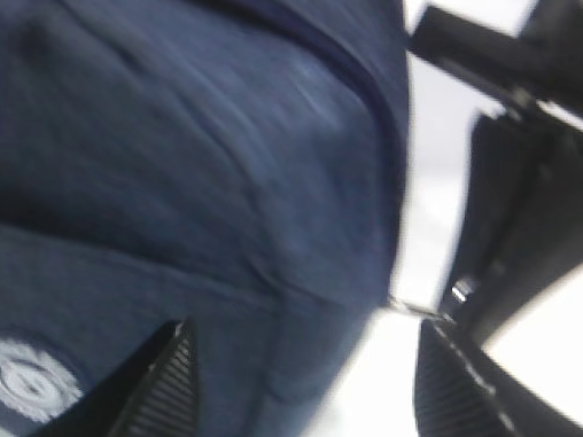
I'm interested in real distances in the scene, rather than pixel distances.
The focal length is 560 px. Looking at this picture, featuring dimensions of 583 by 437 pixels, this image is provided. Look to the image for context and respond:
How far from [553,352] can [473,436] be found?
0.208 metres

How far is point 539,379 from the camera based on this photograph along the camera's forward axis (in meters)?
0.261

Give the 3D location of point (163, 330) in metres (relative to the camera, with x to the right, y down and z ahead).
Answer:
(-0.025, 0.022, 0.111)

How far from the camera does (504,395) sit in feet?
0.283

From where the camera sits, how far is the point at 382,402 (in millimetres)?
227

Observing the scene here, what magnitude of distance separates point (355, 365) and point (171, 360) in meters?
0.149

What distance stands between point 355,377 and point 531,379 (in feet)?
0.293

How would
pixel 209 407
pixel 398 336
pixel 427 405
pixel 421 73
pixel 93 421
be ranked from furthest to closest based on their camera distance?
pixel 421 73 > pixel 398 336 > pixel 209 407 > pixel 427 405 > pixel 93 421

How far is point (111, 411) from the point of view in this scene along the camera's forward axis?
83 mm

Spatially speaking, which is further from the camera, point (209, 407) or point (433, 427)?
point (209, 407)

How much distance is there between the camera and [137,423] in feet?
0.272

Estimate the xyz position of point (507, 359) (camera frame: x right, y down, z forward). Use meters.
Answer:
(0.101, 0.066, 0.265)

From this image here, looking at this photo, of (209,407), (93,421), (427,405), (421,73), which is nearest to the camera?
(93,421)

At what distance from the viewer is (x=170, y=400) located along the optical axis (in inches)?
3.88

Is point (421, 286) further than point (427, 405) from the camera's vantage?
Yes

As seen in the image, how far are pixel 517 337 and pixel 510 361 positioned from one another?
1.4 cm

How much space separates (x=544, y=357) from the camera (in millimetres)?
267

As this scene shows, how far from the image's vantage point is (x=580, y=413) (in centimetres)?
25.6

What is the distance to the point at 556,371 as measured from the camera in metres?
0.264

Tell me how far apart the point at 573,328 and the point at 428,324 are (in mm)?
200

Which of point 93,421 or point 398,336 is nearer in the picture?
point 93,421

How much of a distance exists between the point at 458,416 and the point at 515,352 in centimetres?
19.3

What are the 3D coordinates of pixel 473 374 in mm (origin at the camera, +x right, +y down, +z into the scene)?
(29, 25, 92)
